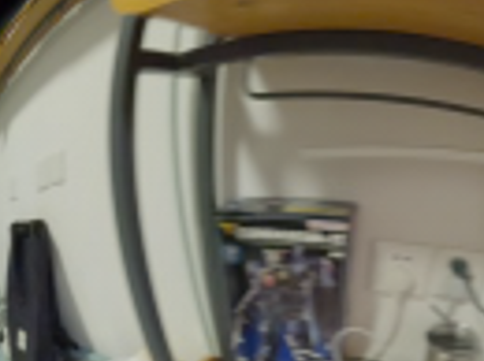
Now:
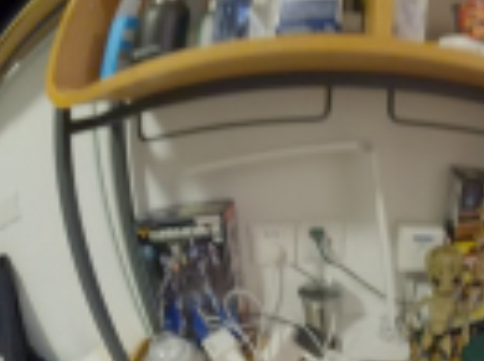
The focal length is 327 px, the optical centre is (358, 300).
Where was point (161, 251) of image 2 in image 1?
[252, 256]
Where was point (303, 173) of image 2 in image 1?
[455, 186]
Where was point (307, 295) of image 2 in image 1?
[435, 341]
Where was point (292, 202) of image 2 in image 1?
[434, 222]
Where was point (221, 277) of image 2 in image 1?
[331, 303]
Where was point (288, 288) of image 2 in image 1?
[407, 327]
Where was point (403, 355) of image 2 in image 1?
out of view
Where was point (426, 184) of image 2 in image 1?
out of view
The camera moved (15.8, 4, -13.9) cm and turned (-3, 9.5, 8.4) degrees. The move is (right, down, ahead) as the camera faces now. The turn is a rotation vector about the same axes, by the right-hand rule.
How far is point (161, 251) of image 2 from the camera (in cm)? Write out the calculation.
Match in image 1: (252, 256)
Lens distortion: too large to triangulate
Depth by eye: about 58.9 cm
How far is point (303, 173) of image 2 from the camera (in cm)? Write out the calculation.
Match in image 1: (455, 186)
Lens distortion: too large to triangulate
Depth by eye: about 63.4 cm
